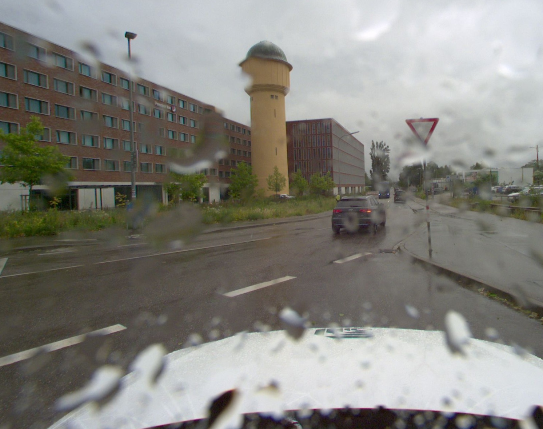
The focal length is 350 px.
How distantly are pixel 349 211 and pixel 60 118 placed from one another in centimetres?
4522

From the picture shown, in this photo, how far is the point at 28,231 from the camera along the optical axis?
16.5 meters

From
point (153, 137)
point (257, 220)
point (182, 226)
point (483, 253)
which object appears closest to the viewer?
point (483, 253)

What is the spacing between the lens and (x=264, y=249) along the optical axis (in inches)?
384

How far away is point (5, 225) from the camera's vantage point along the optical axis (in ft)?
54.8

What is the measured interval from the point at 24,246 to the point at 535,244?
1535 centimetres

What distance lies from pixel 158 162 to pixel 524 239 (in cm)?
5992

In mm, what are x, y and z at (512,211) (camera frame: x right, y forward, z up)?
(12887, 16824, 75)

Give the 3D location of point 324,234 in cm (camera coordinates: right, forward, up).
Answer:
(197, 1260, -71)

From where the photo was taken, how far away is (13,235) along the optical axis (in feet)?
53.6

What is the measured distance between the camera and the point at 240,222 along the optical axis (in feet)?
68.6

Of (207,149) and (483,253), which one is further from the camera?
(207,149)

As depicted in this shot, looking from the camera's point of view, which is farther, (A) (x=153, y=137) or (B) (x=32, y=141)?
(A) (x=153, y=137)

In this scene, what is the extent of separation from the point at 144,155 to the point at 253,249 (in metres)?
53.7

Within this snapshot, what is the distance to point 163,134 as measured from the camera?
6350cm

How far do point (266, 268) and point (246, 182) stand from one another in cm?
3120

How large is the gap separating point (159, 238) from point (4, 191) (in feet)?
106

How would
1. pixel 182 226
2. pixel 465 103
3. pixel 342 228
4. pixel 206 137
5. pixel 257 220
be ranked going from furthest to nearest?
pixel 206 137
pixel 257 220
pixel 182 226
pixel 342 228
pixel 465 103

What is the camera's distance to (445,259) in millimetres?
6547

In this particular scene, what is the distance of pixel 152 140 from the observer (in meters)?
61.4

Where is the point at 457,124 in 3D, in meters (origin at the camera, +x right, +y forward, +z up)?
(4.48, 7.74, 2.12)

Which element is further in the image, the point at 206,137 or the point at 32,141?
the point at 206,137

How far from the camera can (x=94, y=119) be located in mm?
51416
